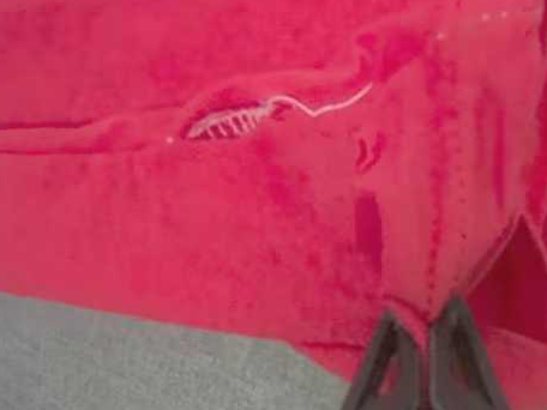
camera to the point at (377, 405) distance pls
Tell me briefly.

Somewhere near 75 millimeters.

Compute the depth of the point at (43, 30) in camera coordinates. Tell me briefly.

About 171 millimeters from the camera.

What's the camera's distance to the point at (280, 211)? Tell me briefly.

Looks like 130 millimeters.

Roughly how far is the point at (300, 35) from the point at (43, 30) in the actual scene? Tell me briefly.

Straight line: 72 millimeters.

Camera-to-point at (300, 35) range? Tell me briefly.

Roughly 138 millimeters from the viewpoint.

